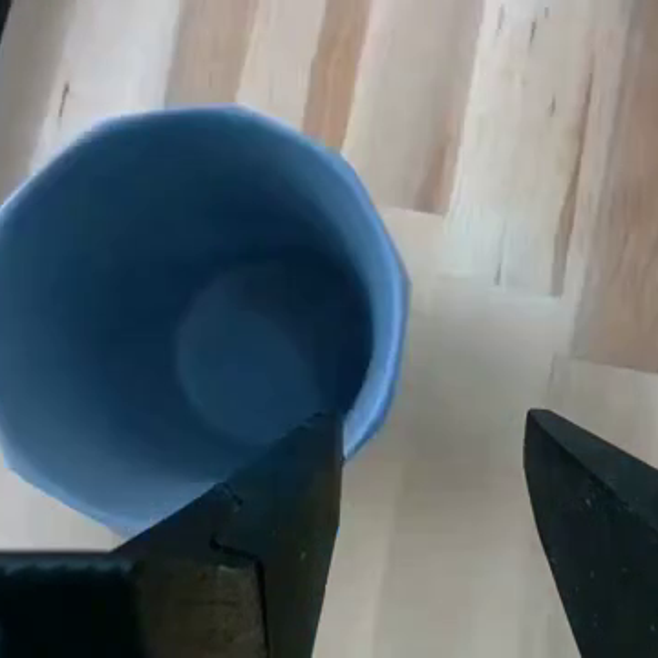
How wide should I open the fingers to get around the blue-grey mug at <183, 329>?
1) 616 mm 2) 85 mm 3) 165 mm 4) 318 mm
=> 2
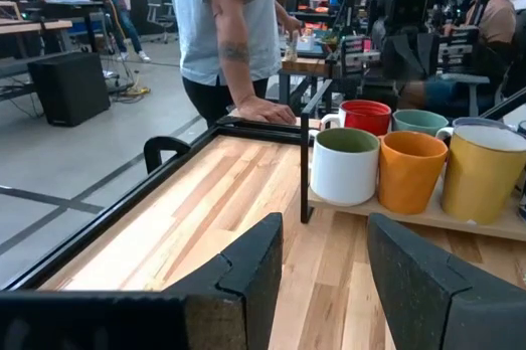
How wide should I open the fingers to get around the orange mug at <413, 171>?
1) 45 mm 2) 80 mm
=> 2
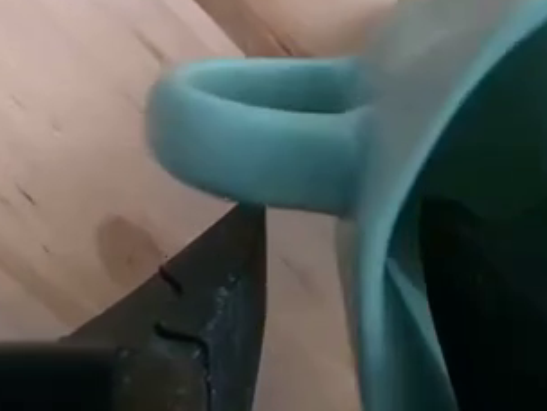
How wide should I open the fingers to get around the handle at <245, 130>?
1) 18 mm 2) 10 mm 3) 32 mm
=> 3
